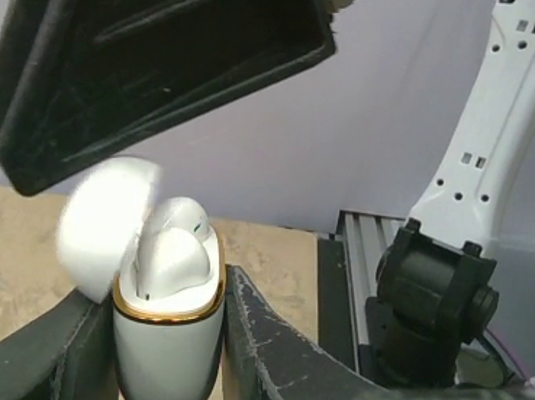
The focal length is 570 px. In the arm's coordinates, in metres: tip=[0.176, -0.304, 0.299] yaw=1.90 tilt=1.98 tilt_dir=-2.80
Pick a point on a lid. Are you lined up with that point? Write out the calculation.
Lid: at (105, 210)
Spot straight below the gripper: (172, 279)
Offset right in the picture ≈ -0.013 m
Offset up in the picture ≈ -0.025 m (measured in the arm's xy plane; from this camera angle, the point appears above the landing spot)
Picture right, in the arm's axes = (cos(yaw), sin(yaw)) = (cos(1.90), sin(1.90)) = (-0.323, 0.946)
Picture up, in the arm's axes = (-sin(yaw), cos(yaw)) = (-0.946, -0.323)
Move = offset right · picture right + offset up · picture up = -0.013 · (-0.323, 0.946) + (-0.025) · (-0.946, -0.323) = (0.028, -0.004) m
New position = tip + move = (0.176, -0.304) + (0.028, -0.004) = (0.204, -0.308) m
Length of the move = √(0.028² + (-0.004)²) = 0.028 m
Lined up (within 0.02 m)? 0.028 ≥ 0.02, so no
